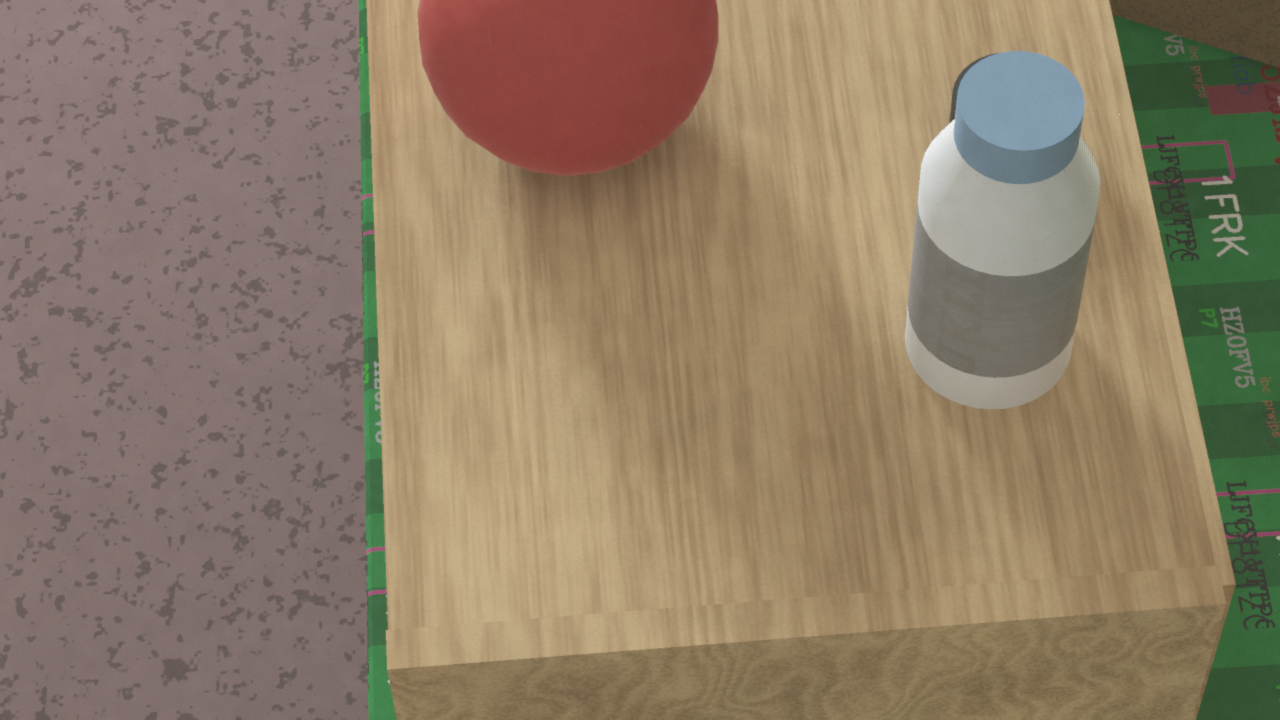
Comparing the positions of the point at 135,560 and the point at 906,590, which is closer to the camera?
the point at 906,590

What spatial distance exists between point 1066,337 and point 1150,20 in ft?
1.506

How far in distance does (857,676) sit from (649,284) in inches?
4.75

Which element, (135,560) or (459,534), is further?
(135,560)

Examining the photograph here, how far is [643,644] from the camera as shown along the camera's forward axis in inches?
28.97

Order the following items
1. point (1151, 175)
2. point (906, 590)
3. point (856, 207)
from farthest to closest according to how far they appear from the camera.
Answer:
point (1151, 175)
point (856, 207)
point (906, 590)

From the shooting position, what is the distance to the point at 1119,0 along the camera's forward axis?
118.9 cm

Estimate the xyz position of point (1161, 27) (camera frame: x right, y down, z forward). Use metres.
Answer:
(0.209, -0.133, 1.191)

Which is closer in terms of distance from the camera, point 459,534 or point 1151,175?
point 459,534

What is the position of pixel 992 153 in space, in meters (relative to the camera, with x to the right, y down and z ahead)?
(0.083, -0.048, 0.697)

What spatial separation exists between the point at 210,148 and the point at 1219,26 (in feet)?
3.308

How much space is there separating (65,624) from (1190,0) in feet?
3.036

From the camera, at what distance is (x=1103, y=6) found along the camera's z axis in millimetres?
848

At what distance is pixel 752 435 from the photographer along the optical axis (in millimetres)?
770

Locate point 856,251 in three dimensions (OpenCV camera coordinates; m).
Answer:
(0.058, -0.029, 0.802)

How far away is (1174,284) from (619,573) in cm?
43.9

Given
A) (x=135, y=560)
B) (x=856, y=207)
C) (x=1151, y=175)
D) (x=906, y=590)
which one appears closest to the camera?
(x=906, y=590)

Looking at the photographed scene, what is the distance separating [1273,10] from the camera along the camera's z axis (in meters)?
1.156

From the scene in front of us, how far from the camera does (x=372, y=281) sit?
1.134 m

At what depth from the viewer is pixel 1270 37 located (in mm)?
1169

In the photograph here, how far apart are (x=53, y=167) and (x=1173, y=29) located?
3.420 ft

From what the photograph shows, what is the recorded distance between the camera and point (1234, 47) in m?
1.182

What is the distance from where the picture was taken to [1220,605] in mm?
739
